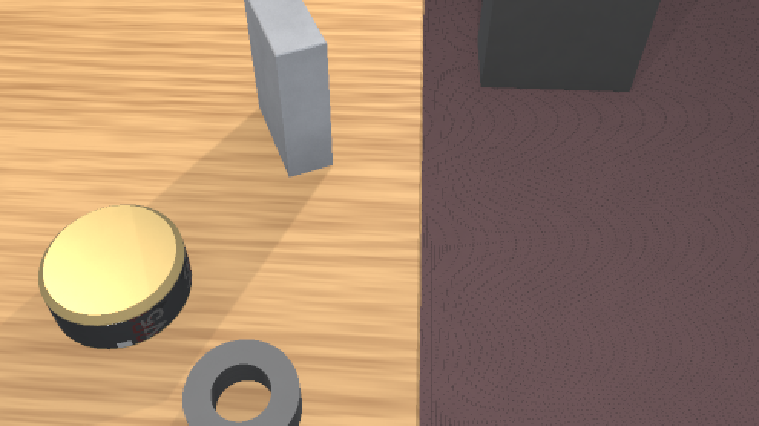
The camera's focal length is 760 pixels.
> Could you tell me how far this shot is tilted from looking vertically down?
~39 deg.
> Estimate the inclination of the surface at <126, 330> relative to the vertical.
~0 deg.
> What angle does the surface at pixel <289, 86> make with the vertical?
~0 deg.
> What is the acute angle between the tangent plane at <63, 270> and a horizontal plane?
~0 deg.
